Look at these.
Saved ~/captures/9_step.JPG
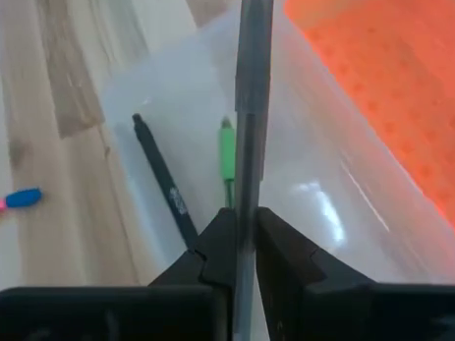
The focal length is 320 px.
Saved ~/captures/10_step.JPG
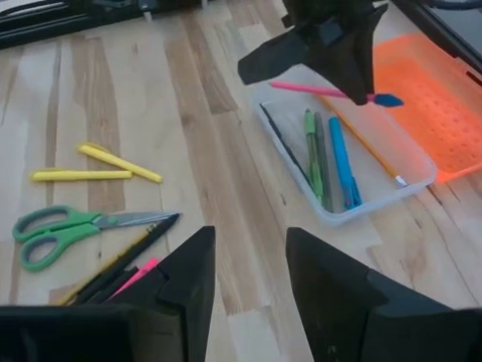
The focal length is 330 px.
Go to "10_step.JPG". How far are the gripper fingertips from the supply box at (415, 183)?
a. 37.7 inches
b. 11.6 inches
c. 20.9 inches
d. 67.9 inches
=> b
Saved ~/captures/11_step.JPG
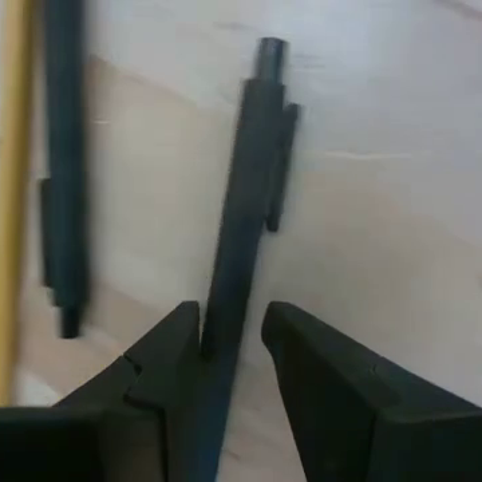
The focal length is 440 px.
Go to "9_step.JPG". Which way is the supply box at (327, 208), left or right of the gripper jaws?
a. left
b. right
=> b
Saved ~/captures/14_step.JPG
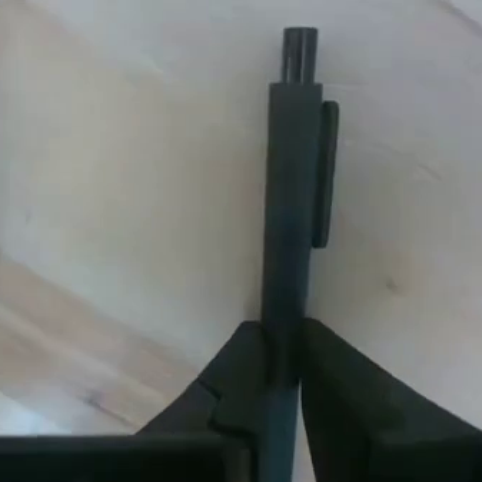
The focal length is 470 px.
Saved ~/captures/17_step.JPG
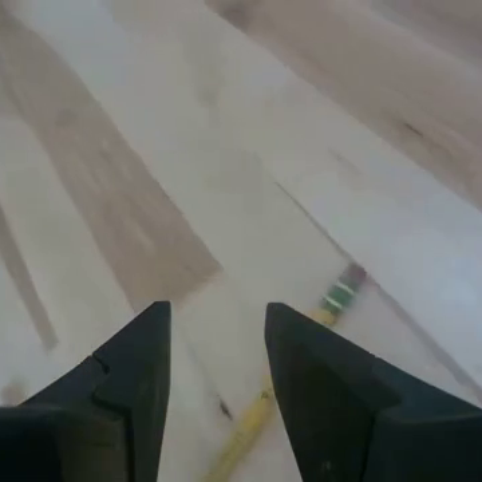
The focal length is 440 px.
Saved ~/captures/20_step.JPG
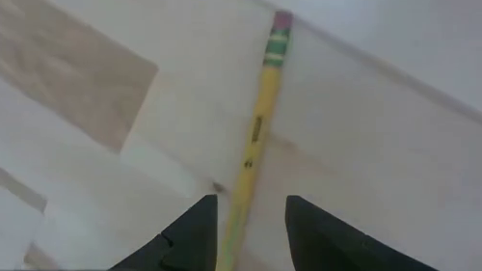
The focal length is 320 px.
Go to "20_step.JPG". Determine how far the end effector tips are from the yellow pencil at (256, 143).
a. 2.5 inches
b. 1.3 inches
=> b
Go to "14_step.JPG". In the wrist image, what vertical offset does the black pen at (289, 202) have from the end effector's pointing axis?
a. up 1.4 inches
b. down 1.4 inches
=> a
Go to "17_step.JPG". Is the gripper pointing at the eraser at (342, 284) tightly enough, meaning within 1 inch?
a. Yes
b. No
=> b
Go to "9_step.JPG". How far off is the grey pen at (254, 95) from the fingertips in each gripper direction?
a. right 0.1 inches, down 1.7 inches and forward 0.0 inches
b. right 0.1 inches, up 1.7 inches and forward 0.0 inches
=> b
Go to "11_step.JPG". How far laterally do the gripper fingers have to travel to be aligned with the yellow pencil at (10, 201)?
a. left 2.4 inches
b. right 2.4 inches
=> a
